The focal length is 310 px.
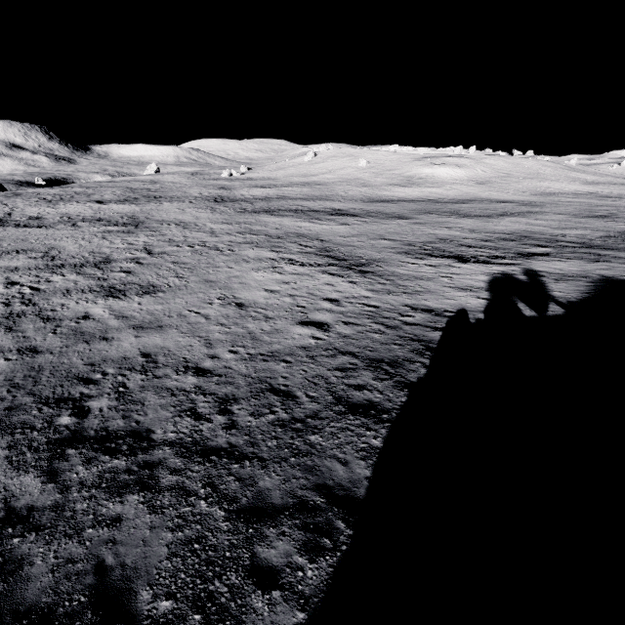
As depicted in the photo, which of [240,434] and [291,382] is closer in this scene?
[240,434]

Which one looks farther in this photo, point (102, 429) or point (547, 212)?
point (547, 212)

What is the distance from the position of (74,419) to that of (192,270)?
1399cm

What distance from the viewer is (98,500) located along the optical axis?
6.65 m

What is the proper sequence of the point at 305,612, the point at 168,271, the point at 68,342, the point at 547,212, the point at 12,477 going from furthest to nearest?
1. the point at 547,212
2. the point at 168,271
3. the point at 68,342
4. the point at 12,477
5. the point at 305,612

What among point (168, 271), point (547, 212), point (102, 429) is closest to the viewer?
point (102, 429)

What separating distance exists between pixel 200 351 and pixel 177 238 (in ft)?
70.0

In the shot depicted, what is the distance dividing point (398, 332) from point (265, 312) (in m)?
6.57

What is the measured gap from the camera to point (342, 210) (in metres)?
47.1

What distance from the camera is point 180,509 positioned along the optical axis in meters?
6.31

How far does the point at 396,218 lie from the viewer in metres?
41.4

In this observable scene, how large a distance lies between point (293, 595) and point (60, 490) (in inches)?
227

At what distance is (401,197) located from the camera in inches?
2443

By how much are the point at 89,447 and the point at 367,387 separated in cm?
790

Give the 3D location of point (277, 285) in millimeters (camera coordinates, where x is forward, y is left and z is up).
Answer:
(19328, 2144, 1661)

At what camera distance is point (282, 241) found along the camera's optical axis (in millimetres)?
29406

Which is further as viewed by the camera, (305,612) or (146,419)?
(146,419)

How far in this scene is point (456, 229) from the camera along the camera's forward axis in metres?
35.4

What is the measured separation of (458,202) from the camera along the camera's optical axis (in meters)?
56.6

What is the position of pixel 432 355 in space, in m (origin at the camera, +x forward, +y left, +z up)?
(11.70, -4.48, -1.63)

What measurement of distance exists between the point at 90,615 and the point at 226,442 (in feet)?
12.3

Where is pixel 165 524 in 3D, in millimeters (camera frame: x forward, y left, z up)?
(6008, 2826, -4083)

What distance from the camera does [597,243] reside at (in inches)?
1153
